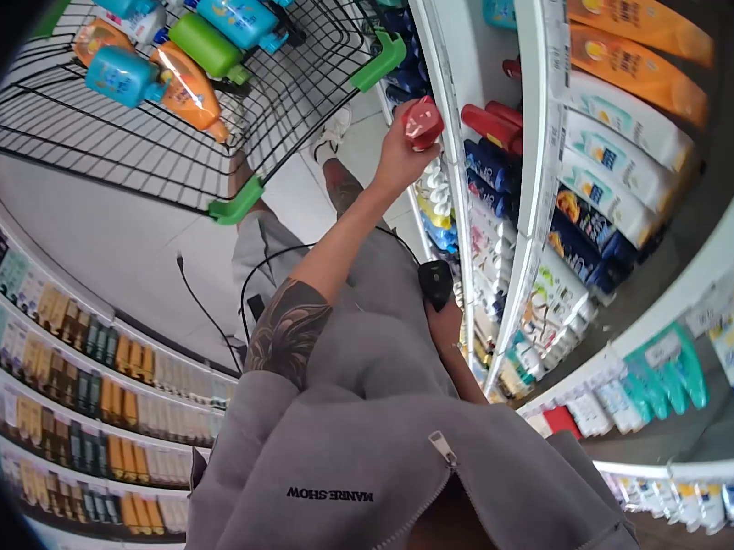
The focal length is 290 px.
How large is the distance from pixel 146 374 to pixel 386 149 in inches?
68.79

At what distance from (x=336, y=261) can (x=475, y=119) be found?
0.543m

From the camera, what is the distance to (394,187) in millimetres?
360

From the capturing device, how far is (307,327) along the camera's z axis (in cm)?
29.8

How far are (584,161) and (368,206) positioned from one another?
327 millimetres

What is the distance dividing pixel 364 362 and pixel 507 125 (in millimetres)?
630

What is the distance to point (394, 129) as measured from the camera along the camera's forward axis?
35.6 cm

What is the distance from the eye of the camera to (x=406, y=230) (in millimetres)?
1545

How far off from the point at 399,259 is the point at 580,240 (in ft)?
1.213

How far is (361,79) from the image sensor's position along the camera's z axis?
291 mm

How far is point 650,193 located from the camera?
0.674 feet

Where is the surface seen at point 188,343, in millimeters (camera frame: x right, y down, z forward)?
(-1267, 468, 1677)

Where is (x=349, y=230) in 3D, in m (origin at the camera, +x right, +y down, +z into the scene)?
(-0.022, -0.053, 0.340)

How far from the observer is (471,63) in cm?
50.5

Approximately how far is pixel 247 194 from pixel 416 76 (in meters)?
0.655

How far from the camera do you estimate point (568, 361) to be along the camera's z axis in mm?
967

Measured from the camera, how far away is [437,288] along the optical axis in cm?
50.9

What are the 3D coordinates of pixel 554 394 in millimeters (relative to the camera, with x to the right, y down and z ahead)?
(617, 399, 730)
